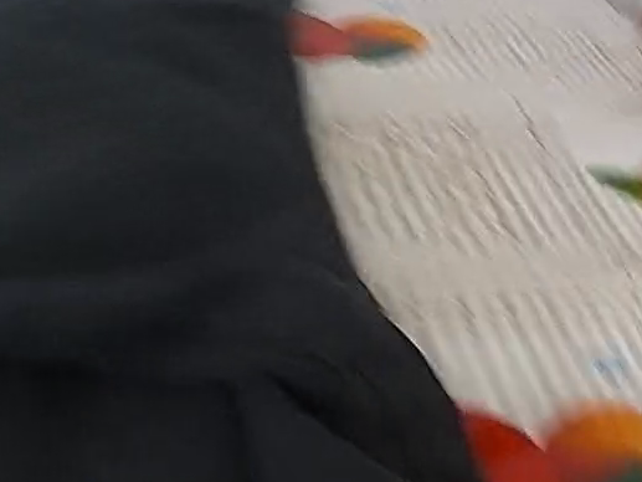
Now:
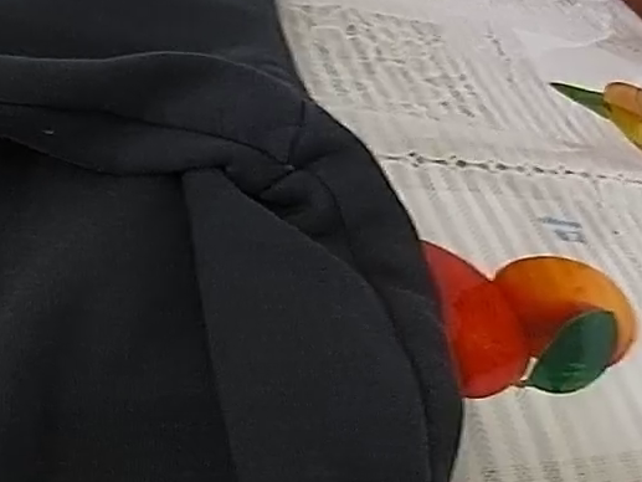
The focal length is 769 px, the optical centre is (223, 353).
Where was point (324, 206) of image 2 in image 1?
[373, 408]
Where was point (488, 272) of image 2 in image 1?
[531, 428]
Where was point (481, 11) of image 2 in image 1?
[514, 87]
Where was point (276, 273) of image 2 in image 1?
out of view
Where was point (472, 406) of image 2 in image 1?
out of view
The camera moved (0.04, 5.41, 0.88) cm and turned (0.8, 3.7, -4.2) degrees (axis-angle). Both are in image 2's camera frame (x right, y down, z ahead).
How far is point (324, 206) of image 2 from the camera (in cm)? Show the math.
Same point in image 1: (373, 408)
Lens distortion: small
Corrected for the turn = (373, 408) rotated by (-0.8, -3.7, 4.2) degrees = (317, 427)
Disparity in y = 427 - 206 = 221 px
Pixels from centre = 427 - 353 = 74 px
Depth = (focal length * move down - pixels from centre * move ahead) / disparity = (769 * 5.41 - 74 * 0.88) / 221 = (4160.29 - 65.12) / 221 = 4095.17 / 221 = 18.5 cm
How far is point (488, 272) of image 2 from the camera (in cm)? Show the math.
Same point in image 1: (531, 428)
Lens distortion: too large to triangulate
Estimated depth ≈ 20.5 cm
